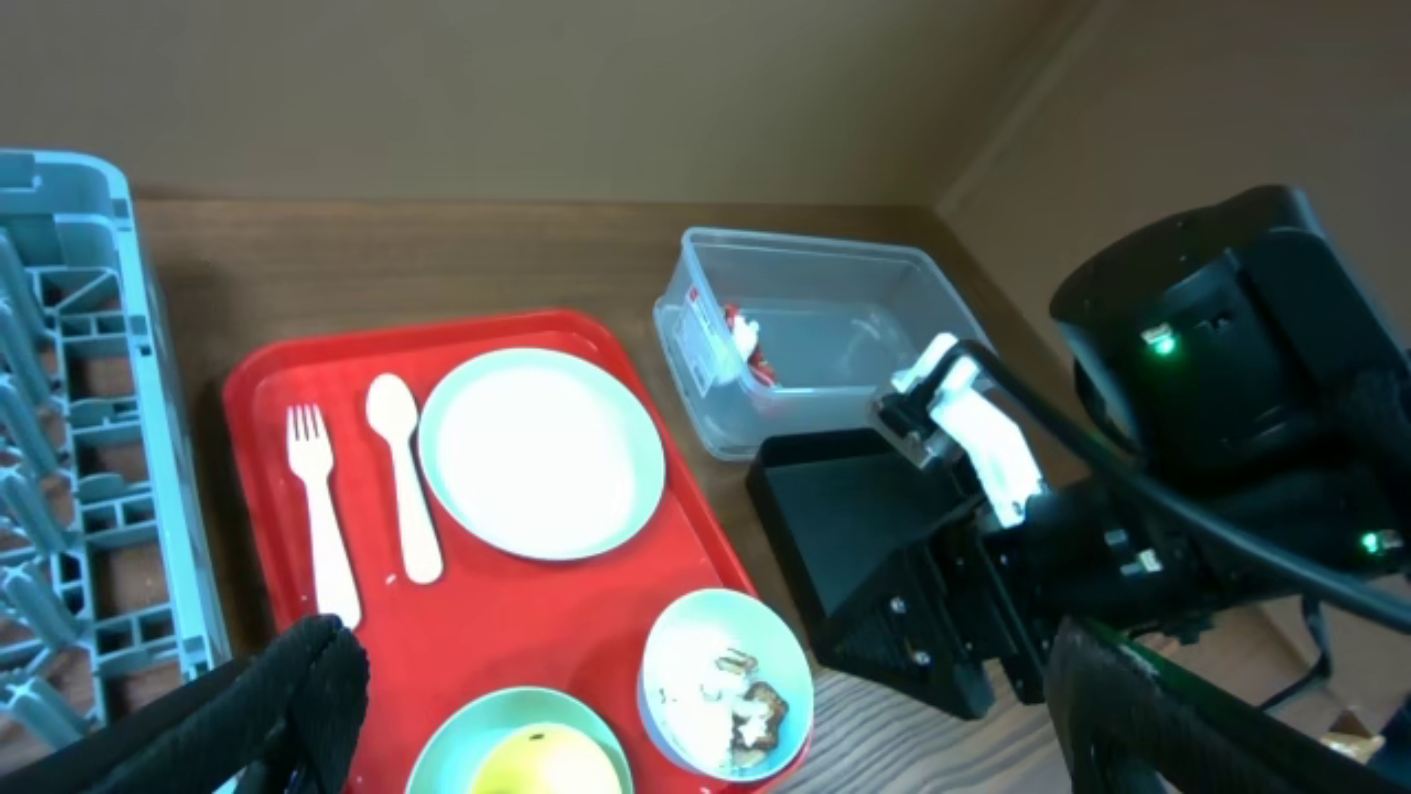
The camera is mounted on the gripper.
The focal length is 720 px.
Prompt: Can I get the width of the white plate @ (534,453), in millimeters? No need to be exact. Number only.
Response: 185

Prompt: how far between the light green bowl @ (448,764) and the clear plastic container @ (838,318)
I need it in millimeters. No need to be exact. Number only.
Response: 585

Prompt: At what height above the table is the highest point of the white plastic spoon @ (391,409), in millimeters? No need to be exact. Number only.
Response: 16

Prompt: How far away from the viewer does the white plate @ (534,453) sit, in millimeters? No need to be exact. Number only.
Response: 544

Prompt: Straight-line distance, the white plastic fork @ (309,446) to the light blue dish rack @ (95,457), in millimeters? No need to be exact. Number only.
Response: 112

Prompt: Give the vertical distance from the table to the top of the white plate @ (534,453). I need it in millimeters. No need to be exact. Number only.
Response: 15

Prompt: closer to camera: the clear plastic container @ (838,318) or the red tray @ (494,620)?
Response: red tray

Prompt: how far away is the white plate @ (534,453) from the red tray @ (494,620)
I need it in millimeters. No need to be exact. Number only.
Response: 132

